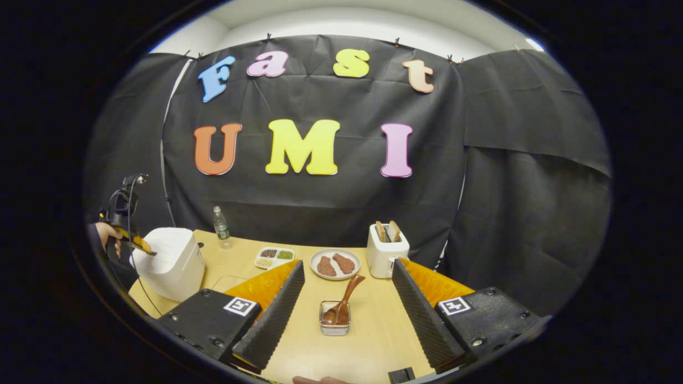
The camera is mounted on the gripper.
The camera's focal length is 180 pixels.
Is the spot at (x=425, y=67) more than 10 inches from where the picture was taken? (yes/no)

yes

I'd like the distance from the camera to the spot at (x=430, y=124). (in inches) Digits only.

33.3

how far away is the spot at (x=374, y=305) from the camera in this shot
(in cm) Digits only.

45.3

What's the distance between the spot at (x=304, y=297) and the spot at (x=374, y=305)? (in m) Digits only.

0.227

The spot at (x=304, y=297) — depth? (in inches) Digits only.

18.8

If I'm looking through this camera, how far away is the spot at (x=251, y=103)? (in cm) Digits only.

72.3

